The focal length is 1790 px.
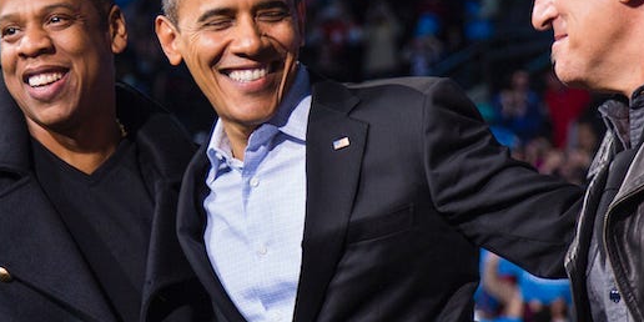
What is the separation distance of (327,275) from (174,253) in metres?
0.30

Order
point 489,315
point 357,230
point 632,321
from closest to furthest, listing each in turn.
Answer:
point 632,321, point 357,230, point 489,315

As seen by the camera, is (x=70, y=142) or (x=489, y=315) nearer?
(x=70, y=142)

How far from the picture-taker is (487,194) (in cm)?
249

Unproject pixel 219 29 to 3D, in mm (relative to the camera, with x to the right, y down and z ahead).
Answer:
(-151, -193, 2633)

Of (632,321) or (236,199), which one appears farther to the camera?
(236,199)

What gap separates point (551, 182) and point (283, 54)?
0.45 m

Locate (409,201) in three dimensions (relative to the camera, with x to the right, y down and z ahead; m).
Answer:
(0.12, 0.06, 2.53)

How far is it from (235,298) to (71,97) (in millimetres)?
446

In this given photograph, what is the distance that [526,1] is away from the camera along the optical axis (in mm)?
13173

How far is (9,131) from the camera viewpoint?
284 cm

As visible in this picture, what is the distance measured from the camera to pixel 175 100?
13707 mm

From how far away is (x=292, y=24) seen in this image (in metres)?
2.68

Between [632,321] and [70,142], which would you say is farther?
[70,142]

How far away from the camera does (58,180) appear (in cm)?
289

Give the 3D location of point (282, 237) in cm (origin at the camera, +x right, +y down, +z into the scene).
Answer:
(-6, 11, 258)

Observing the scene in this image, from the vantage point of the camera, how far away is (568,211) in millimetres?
2427

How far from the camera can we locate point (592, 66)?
223 cm

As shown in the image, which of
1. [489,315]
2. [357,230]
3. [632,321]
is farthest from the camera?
[489,315]

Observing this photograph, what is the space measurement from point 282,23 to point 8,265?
1.83ft

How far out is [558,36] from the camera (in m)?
2.28

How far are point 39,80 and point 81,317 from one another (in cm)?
38

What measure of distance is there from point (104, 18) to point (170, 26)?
18cm
